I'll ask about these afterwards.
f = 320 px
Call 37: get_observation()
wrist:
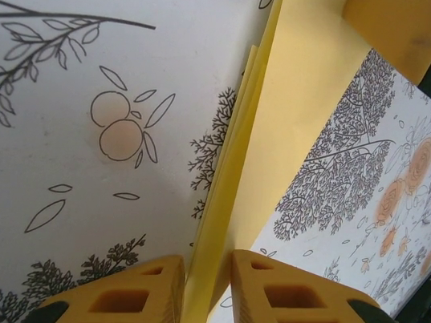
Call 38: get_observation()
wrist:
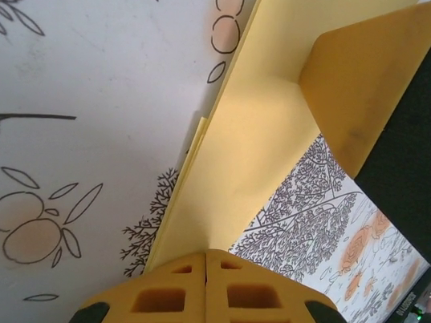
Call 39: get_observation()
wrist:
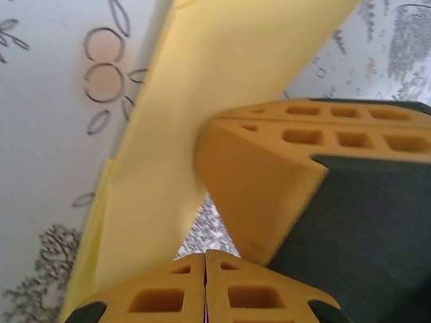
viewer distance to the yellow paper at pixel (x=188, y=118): 8.9 centimeters
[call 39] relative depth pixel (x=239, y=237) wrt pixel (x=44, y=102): 2.2 centimeters
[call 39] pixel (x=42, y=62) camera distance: 5.9 centimeters
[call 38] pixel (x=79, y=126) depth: 5.9 centimeters
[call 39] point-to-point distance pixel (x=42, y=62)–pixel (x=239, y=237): 6.1 centimeters
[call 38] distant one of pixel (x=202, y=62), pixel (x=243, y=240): pixel (x=243, y=240)
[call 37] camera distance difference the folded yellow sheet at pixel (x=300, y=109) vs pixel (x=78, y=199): 3.9 centimeters
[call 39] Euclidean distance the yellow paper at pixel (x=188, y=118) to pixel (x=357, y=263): 5.5 centimeters
